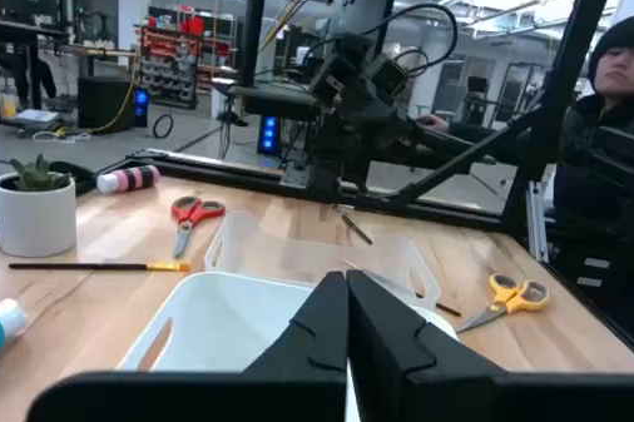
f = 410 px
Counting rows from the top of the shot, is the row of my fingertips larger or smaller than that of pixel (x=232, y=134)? larger
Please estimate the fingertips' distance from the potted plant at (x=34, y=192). roughly 16.5in
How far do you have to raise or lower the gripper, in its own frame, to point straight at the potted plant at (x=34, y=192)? 2.4in down
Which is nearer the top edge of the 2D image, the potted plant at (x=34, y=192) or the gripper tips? the potted plant at (x=34, y=192)
